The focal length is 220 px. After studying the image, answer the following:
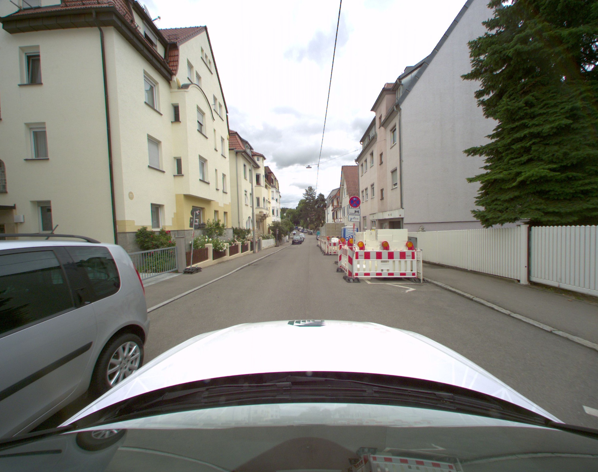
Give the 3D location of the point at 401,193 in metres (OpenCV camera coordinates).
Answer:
(6.51, -2.64, 14.04)

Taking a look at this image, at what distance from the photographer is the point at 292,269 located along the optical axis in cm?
1075

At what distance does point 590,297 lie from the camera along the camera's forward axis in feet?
16.3

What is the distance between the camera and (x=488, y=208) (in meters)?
6.92

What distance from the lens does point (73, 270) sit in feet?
6.84

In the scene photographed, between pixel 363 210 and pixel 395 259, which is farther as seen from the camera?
pixel 363 210

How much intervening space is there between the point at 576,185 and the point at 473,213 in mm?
2163

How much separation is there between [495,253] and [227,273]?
10260 millimetres

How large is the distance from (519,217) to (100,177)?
15.6 metres

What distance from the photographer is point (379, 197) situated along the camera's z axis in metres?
18.4

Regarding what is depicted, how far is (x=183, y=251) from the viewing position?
33.1 ft

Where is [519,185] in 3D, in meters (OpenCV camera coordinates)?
(6.55, -1.48, 6.54)

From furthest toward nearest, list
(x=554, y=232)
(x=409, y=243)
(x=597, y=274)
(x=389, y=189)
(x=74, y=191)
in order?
(x=389, y=189) → (x=409, y=243) → (x=74, y=191) → (x=554, y=232) → (x=597, y=274)

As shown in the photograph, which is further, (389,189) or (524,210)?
(389,189)

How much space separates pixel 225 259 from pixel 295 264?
17.2 feet

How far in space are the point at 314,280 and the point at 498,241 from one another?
5968 mm

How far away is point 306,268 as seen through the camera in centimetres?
1080

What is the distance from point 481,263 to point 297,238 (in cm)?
3593

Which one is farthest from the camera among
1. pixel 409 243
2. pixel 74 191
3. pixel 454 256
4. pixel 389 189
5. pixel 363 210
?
pixel 363 210

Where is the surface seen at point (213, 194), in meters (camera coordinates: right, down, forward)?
(-6.45, -3.12, 17.14)

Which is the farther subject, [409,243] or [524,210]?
[409,243]

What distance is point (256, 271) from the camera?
10.8 metres

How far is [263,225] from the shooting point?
39.3m
